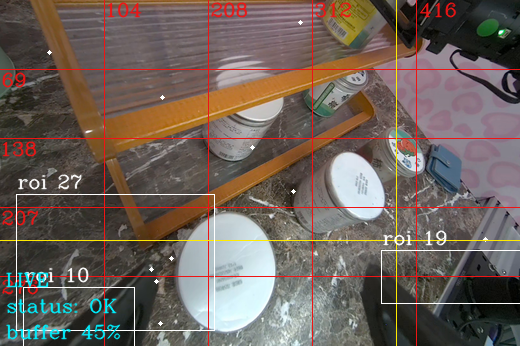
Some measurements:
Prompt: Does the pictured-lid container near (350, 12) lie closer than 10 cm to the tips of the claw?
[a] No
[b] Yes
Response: a

